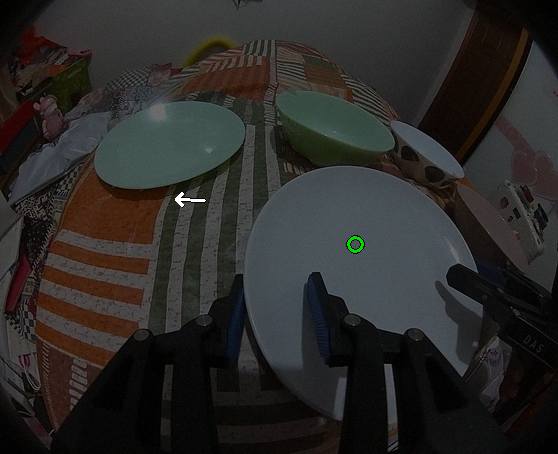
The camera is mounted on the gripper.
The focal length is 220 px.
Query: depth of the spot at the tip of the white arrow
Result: 16.7 centimetres
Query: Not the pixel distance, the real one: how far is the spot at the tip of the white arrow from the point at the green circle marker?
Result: 15.0 centimetres
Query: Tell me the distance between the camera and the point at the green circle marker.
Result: 15.2 centimetres
